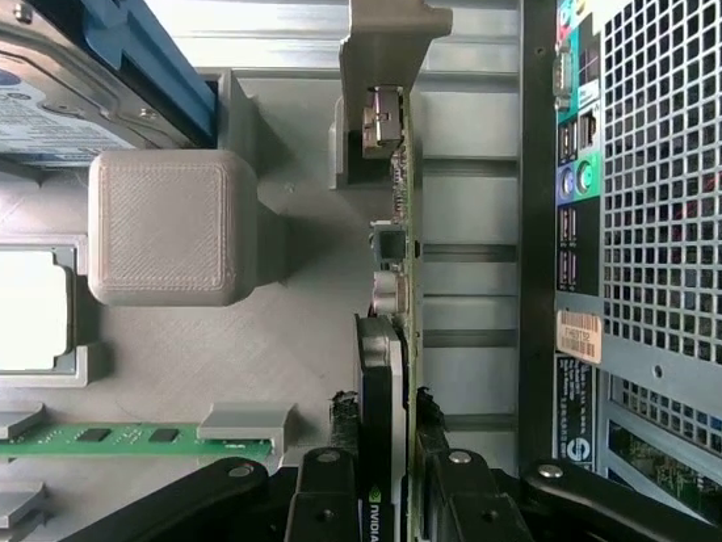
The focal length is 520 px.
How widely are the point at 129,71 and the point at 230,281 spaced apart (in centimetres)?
6.6

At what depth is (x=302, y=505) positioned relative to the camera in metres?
0.086

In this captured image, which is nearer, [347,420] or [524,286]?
[347,420]

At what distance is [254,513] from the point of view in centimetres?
9.6

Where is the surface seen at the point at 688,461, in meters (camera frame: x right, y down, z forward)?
(0.096, 0.056, 0.151)

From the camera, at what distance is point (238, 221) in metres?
0.096

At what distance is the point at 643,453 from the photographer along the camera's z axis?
7.63 inches

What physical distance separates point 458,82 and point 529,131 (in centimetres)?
4.2

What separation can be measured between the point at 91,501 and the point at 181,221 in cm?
20.1

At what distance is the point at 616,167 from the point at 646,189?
0.021 m

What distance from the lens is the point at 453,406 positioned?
0.796 ft

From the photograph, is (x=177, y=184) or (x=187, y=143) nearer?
(x=177, y=184)

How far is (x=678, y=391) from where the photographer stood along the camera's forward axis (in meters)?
0.144

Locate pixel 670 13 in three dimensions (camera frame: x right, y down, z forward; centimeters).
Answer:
(9.0, -7.5, 14.8)

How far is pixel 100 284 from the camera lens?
9.3 cm

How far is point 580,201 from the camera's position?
20.3cm

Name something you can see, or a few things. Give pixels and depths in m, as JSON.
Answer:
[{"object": "gpu", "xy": [403, 336], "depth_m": 0.147}]

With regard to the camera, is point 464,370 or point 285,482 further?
point 464,370
